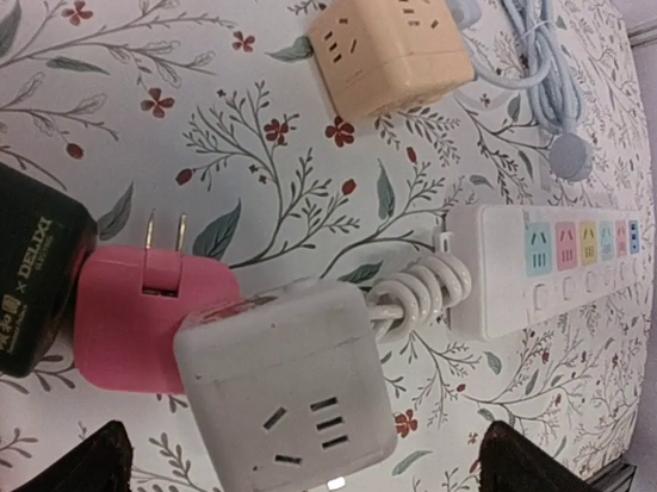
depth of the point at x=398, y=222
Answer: 22.2 cm.
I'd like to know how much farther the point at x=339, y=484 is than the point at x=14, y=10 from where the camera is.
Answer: 7.3 cm.
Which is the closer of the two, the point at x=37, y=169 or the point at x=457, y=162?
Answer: The point at x=37, y=169.
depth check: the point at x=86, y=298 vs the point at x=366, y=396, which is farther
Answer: The point at x=86, y=298.
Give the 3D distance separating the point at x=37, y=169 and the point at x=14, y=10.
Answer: 8.2 cm.
